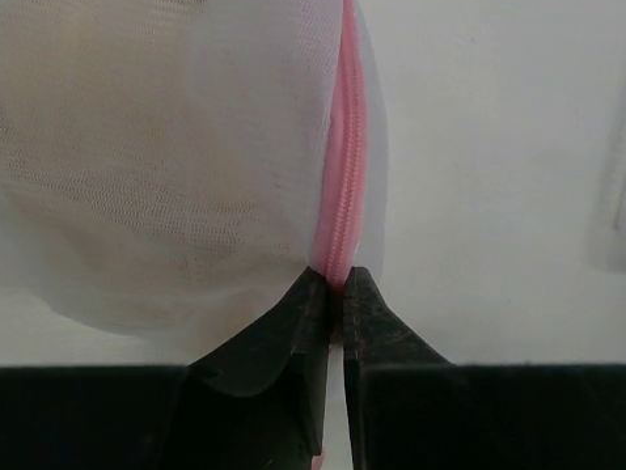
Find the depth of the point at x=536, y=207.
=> 43cm
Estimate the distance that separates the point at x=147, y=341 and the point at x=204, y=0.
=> 16cm
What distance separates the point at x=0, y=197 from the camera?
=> 21cm
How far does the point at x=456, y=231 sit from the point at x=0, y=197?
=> 29cm
